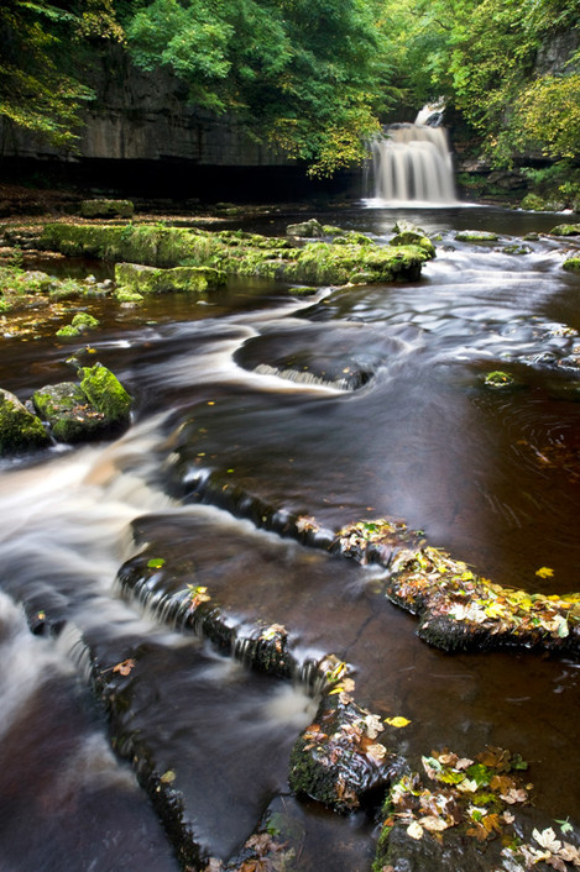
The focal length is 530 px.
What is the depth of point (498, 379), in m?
6.316
